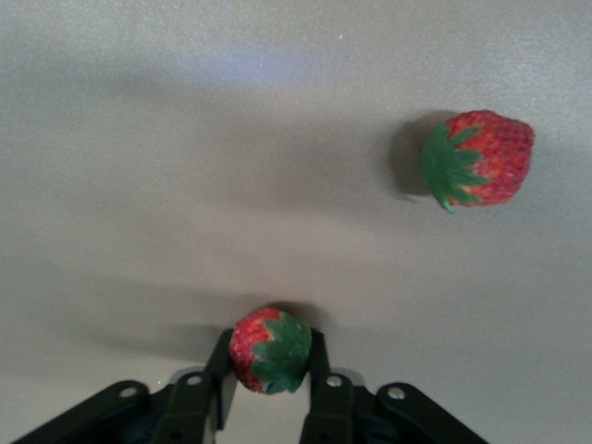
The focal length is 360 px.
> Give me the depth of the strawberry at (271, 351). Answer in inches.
5.1 inches.
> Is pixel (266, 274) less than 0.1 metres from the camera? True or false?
False.
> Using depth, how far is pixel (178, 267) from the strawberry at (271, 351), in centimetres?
5.0 centimetres.
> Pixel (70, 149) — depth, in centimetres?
12.7 centimetres.
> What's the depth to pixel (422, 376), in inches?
6.4 inches.
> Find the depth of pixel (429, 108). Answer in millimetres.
123 millimetres.
